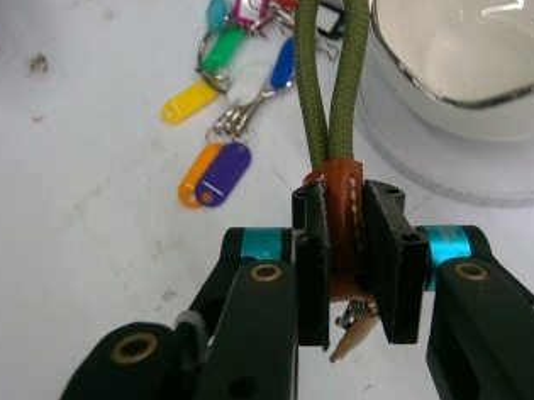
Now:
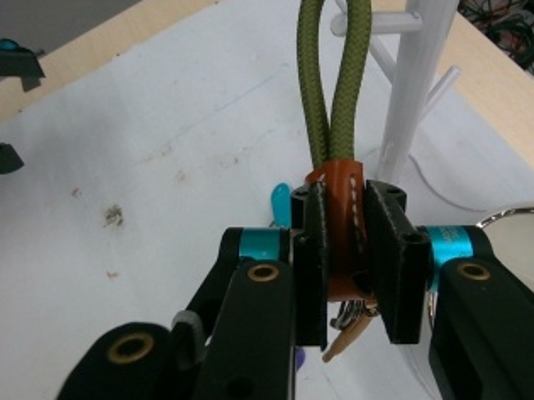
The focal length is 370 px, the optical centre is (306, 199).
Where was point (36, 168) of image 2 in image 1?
out of view
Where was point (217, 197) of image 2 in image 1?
[148, 25]
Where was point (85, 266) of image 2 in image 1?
[9, 118]
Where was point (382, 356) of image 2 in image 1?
hidden
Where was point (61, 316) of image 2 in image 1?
out of view
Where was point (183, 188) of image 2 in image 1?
[112, 25]
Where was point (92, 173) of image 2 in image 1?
[14, 30]
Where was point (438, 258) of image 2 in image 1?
on the gripper
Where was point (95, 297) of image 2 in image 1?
[20, 144]
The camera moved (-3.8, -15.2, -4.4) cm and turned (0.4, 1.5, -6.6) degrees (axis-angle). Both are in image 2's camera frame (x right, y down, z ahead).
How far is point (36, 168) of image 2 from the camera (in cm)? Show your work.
Match in image 1: out of view, so can't triangulate
Depth ≈ 37.6 cm
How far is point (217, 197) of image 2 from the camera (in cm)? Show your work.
Match in image 1: (148, 25)
Lens distortion: small
Corrected for the turn = (148, 25) rotated by (-0.4, -1.5, 6.6) degrees = (158, 9)
Shift in y = 9 - 197 = -188 px
Pixels from centre = 9 - 199 = -190 px
Depth = (focal length · move down - pixels from centre · move ahead) / shift = (370 · (-15.2) - (-190) · (-4.4)) / (-188) = (-5624 - 836) / (-188) = -6460 / (-188) = 34.4 cm
